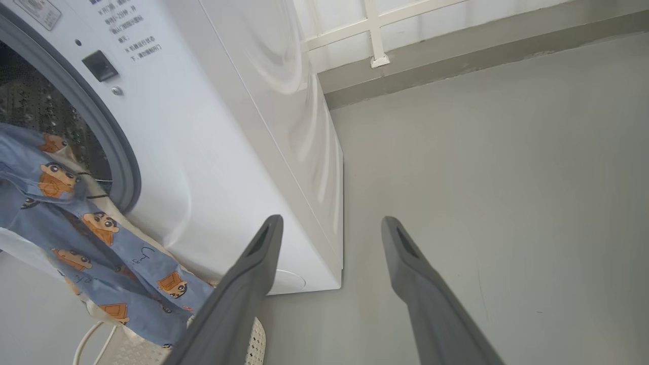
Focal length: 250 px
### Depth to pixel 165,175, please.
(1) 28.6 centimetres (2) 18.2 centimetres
1

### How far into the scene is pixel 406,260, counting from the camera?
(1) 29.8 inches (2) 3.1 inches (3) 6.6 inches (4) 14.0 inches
2

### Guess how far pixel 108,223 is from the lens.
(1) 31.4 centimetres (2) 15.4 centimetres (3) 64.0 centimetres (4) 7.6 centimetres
1

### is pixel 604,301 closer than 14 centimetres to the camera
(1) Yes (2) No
2

